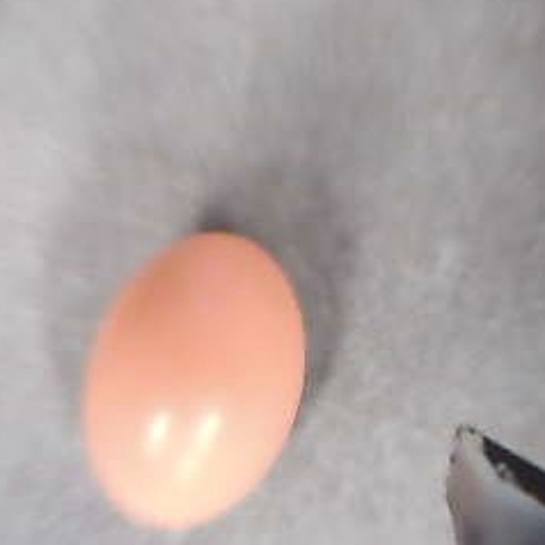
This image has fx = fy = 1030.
the egg at <193, 378> est. width - 0.043 metres
the egg at <193, 378> camera depth - 0.189 metres
